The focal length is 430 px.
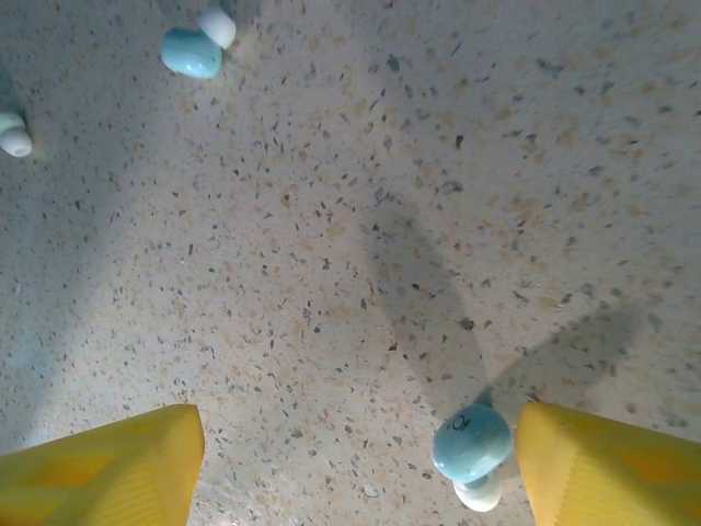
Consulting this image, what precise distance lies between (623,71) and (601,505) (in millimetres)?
88

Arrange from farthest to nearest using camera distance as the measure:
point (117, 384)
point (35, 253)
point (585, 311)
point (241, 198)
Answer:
point (35, 253), point (117, 384), point (241, 198), point (585, 311)

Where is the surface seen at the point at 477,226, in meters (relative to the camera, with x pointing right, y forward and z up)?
(0.033, 0.112, 0.011)

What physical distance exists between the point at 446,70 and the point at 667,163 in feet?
0.185

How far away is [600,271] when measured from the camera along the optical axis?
10.0 centimetres

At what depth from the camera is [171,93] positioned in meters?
0.159

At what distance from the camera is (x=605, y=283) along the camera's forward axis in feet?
0.326

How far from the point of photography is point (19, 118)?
200mm

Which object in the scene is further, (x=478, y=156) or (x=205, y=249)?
(x=205, y=249)

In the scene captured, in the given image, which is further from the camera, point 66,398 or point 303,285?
point 66,398

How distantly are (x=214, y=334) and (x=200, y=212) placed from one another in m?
0.045

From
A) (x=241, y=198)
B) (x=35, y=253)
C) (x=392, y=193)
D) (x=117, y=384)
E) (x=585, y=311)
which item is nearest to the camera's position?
(x=585, y=311)

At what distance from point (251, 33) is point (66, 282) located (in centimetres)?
14.5

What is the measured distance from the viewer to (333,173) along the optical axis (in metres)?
0.130

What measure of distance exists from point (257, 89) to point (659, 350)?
13.4cm

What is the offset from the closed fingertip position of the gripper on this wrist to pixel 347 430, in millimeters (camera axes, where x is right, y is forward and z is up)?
(-3, 42, -17)

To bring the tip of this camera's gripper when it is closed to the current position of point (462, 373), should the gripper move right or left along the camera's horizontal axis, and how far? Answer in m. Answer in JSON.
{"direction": "right", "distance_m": 0.029}

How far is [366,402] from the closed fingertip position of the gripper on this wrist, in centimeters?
3.9

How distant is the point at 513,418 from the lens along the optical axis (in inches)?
4.39

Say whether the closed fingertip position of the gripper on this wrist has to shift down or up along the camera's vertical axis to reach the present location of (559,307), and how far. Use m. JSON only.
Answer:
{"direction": "up", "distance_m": 0.025}

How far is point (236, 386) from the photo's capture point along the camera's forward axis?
15.6 centimetres

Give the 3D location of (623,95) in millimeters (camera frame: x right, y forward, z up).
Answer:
(61, 95, 38)

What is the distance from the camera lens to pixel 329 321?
0.444 ft

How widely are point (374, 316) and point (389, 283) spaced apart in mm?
11

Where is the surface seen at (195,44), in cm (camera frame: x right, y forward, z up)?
(-5.0, 13.6, 7.1)

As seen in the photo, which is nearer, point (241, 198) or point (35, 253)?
point (241, 198)

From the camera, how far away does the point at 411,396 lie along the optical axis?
12.4 centimetres
